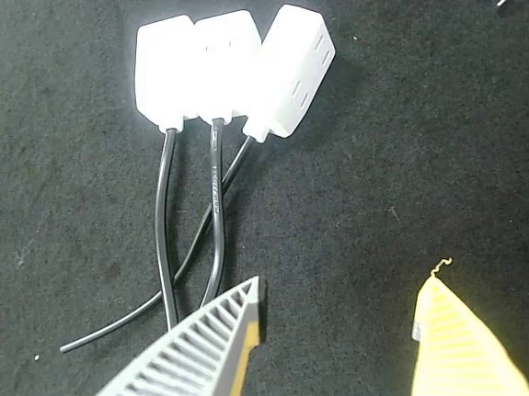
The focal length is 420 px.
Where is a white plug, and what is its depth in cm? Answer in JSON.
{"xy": [297, 52], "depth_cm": 17.4}
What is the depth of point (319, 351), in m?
0.17
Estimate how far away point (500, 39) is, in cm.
18.1
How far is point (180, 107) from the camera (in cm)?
19.8
